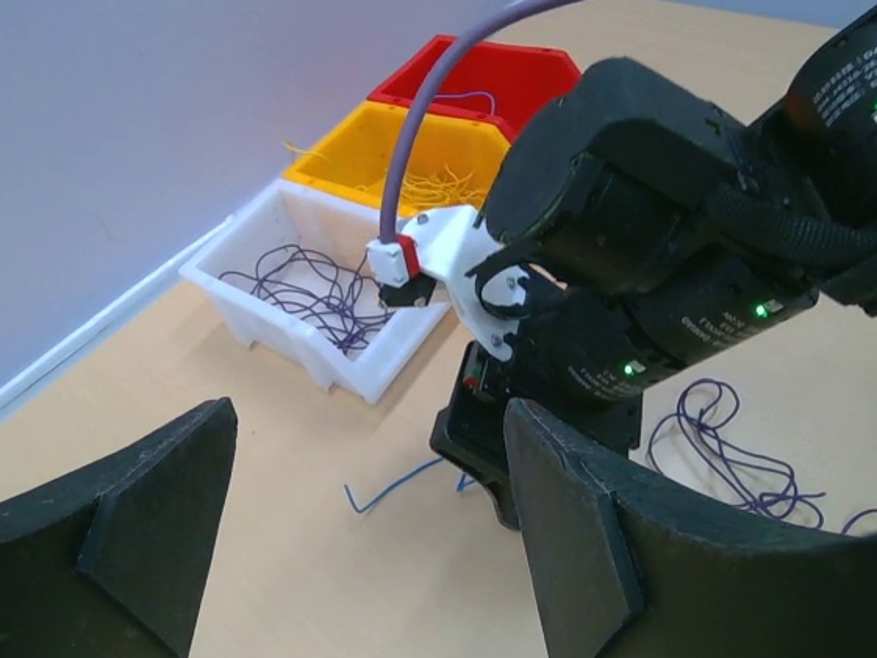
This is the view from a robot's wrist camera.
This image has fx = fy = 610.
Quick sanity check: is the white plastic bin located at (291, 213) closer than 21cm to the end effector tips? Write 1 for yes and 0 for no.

0

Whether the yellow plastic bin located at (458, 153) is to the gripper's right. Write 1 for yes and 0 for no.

1

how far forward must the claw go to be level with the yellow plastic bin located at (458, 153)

38.1cm

